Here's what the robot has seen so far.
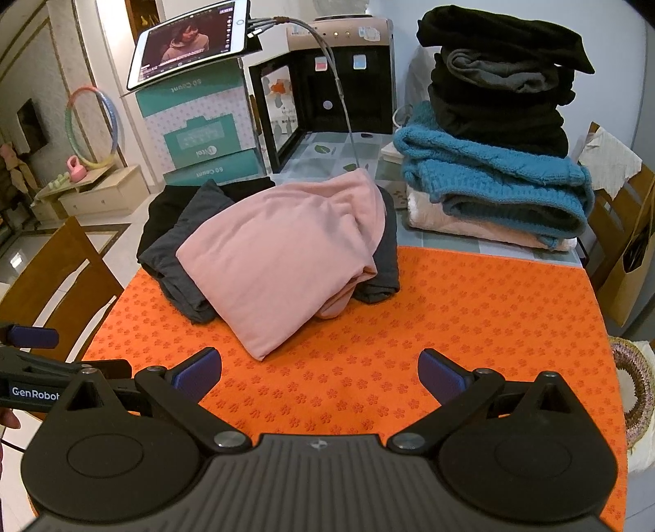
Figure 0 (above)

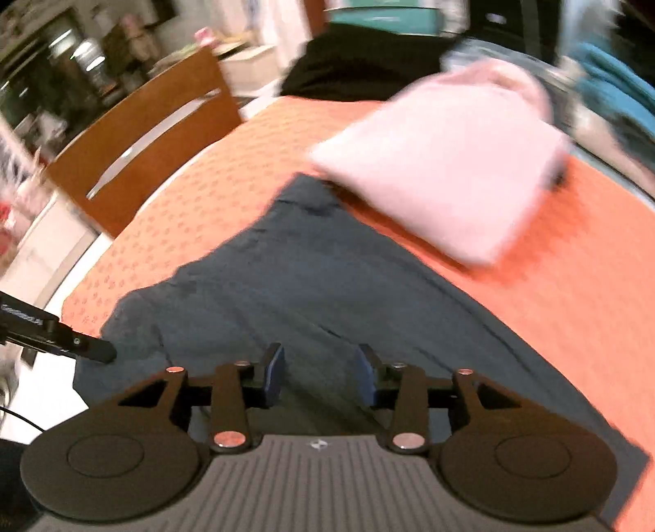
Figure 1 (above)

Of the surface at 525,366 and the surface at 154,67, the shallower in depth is the surface at 525,366.
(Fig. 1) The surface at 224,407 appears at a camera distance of 0.068 m.
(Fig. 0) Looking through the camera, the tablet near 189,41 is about 0.317 m away.
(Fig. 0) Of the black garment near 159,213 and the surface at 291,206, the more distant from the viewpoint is the black garment near 159,213.
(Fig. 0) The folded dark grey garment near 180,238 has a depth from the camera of 0.417 m.
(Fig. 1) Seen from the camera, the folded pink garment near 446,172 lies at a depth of 0.207 m.
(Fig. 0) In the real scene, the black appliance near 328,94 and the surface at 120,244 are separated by 2.045 m, point to point.
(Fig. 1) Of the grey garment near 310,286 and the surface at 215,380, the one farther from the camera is the grey garment near 310,286.
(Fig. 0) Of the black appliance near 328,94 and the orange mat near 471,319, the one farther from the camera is the black appliance.
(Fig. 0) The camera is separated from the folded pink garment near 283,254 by 0.340 m.
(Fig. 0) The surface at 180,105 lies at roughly 0.350 m from the camera.
